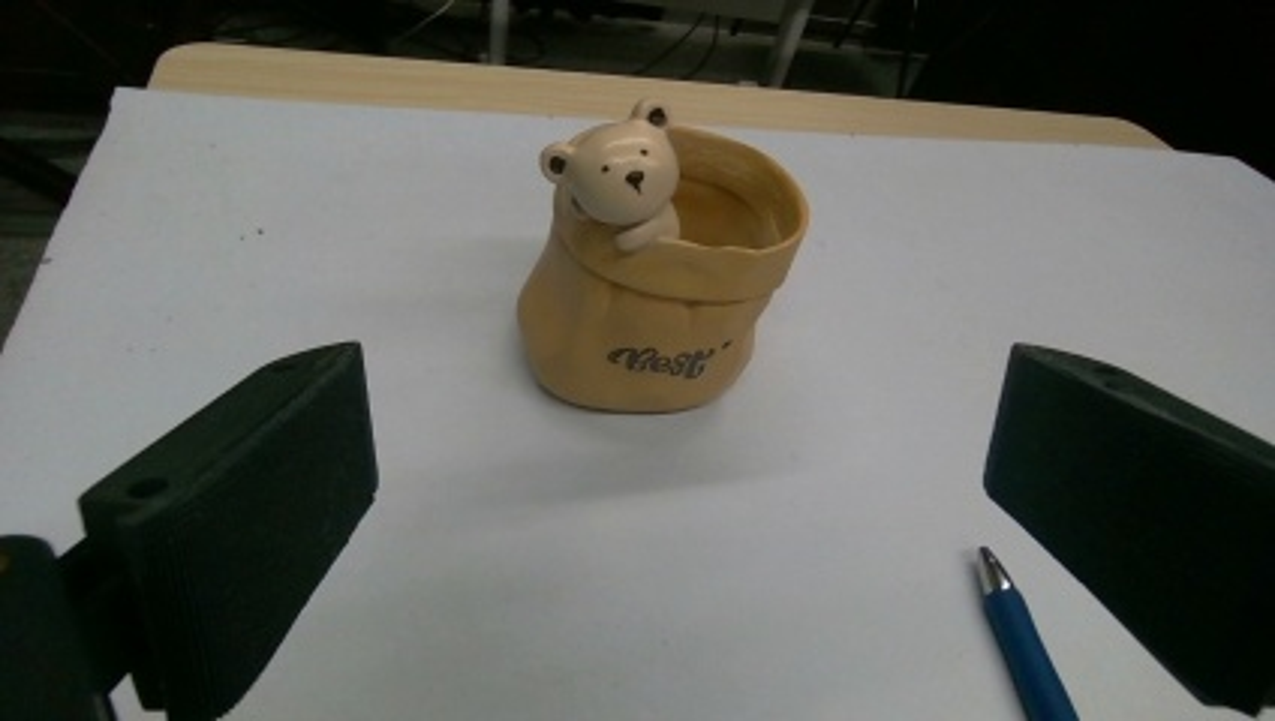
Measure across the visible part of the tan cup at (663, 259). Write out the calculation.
Physical size ~ 10.0 cm
Opposite edges: (612, 410), (707, 134)
Apparent size = sqrt((707 - 612)**2 + (410 - 134)**2) = 292 px
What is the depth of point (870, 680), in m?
0.190
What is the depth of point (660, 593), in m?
0.194
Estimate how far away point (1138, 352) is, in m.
0.332
